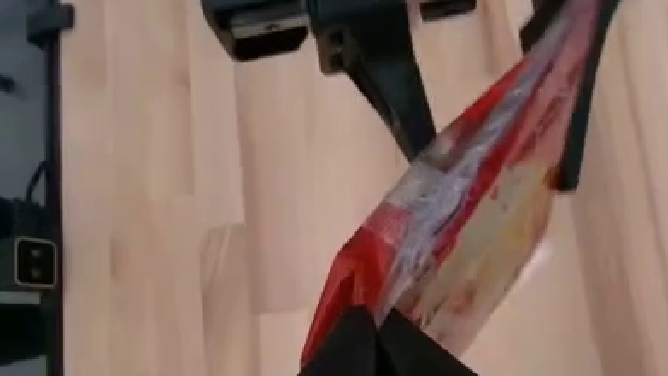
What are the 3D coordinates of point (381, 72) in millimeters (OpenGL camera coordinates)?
(17, 40, -200)

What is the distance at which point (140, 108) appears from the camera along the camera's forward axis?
529mm

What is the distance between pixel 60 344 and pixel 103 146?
190 mm

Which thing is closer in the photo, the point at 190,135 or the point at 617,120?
the point at 617,120

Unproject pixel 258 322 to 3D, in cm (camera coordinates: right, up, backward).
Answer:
(-6.1, -10.9, -44.3)

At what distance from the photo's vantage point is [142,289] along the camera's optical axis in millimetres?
482

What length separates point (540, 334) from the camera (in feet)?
1.246

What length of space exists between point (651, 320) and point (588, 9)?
26.7 centimetres

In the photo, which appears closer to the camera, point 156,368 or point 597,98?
point 597,98

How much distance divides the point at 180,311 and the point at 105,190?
0.472 ft

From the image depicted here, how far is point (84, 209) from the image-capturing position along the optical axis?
20.56 inches

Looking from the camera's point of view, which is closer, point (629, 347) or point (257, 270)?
point (629, 347)

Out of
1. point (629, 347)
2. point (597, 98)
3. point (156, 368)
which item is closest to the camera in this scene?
point (629, 347)

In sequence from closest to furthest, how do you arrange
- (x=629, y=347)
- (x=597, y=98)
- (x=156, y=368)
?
(x=629, y=347) → (x=597, y=98) → (x=156, y=368)

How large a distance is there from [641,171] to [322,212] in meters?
0.232

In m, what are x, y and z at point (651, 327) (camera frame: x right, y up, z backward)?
(0.210, -0.092, -0.362)

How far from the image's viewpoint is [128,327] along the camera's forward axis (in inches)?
18.79

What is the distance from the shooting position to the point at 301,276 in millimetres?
441

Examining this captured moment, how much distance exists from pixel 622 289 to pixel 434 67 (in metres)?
0.215

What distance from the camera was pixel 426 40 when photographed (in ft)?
1.508

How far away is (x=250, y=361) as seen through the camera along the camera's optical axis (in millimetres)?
437

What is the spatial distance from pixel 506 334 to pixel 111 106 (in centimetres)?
41.3

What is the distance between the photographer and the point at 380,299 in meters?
0.105
